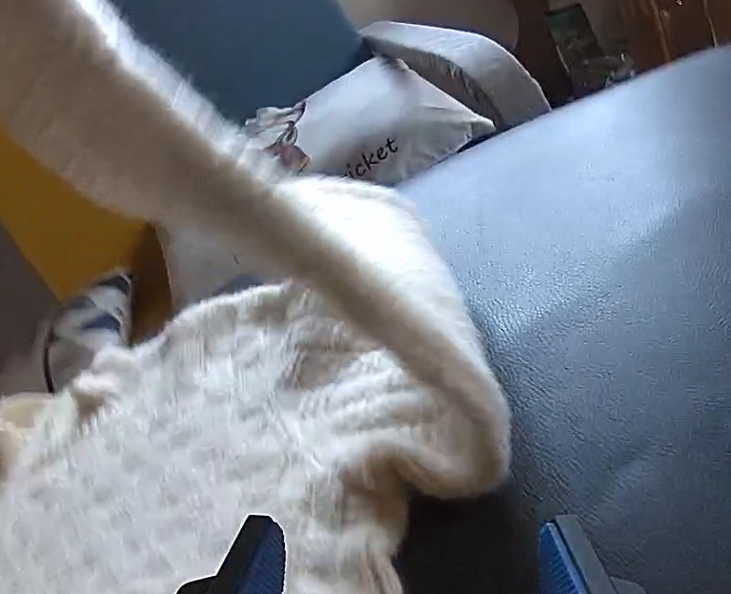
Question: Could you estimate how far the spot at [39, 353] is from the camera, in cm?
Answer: about 87 cm

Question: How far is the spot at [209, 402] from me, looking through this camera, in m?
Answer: about 0.29 m

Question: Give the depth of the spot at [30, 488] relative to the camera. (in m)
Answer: about 0.33 m

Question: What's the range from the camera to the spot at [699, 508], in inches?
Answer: about 6 in

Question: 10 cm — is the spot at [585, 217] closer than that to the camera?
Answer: no

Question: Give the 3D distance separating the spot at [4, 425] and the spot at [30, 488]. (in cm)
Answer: about 8 cm

